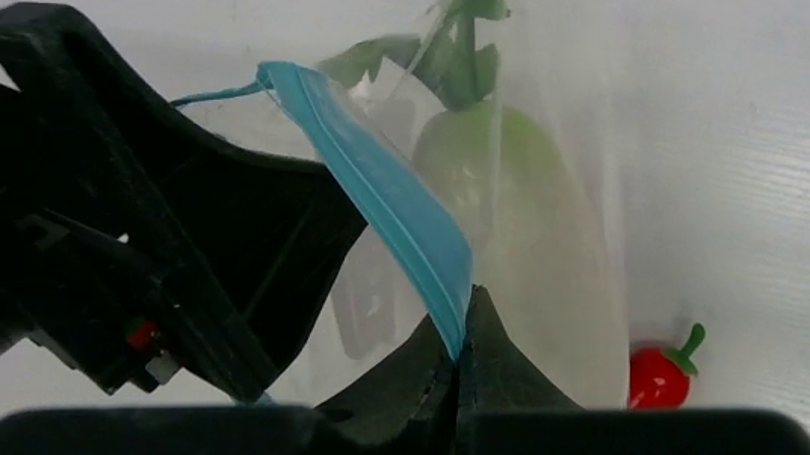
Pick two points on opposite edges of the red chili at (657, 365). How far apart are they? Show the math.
True span ≈ 3.0 cm
Edges: (630, 365), (695, 367)
Apparent span = √((695 - 630)² + (367 - 365)²) = 65 px
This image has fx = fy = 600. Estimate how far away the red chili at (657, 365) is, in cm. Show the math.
Distance from the camera = focal length × true span / apparent span = 600 × 3.0 / 65 = 27.7 cm
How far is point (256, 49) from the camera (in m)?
0.35
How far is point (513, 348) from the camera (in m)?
0.10
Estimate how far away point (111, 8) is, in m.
0.39
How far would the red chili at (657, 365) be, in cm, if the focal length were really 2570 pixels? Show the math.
Distance from the camera = focal length × true span / apparent span = 2570 × 3.0 / 65 = 118.6 cm
